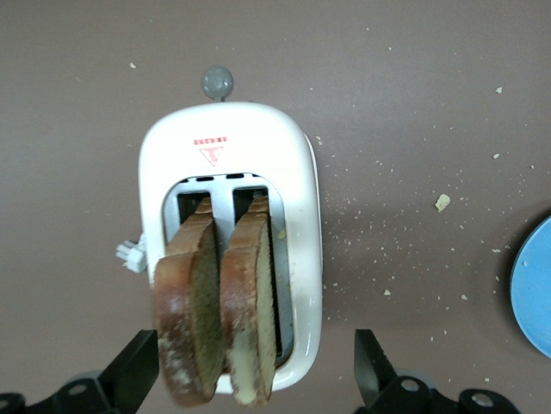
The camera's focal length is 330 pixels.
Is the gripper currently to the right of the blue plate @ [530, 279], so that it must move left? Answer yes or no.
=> no
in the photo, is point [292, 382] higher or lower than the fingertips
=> lower
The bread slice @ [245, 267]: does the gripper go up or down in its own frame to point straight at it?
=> up
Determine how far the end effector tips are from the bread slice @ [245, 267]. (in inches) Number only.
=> 1.4
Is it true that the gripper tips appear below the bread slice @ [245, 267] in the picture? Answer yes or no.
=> yes
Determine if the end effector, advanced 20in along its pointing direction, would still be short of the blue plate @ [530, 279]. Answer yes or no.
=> no
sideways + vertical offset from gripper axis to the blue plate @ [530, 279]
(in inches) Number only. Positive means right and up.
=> [11.6, -1.3]
